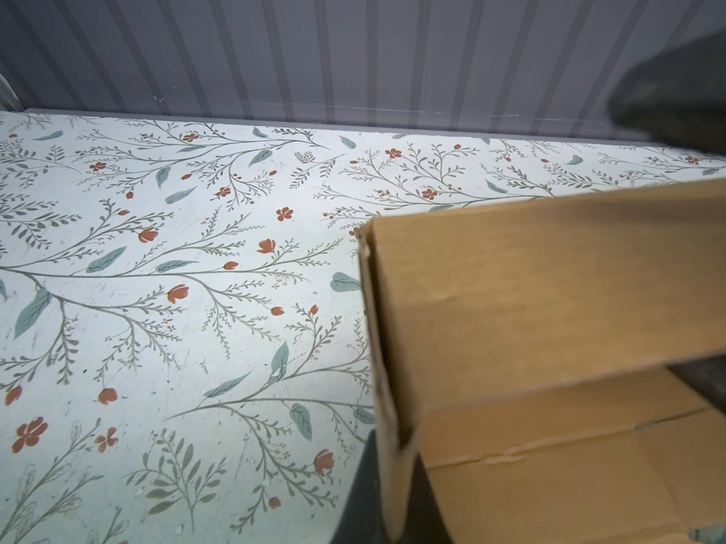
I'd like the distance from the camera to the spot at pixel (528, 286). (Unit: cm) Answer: Its depth is about 5.9 cm.
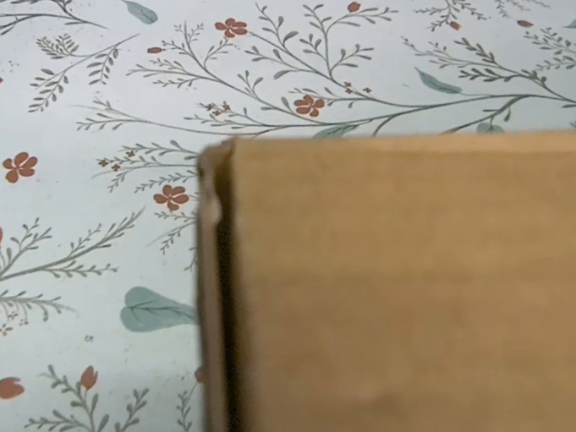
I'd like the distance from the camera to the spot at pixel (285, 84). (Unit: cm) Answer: Its depth is about 30.4 cm.
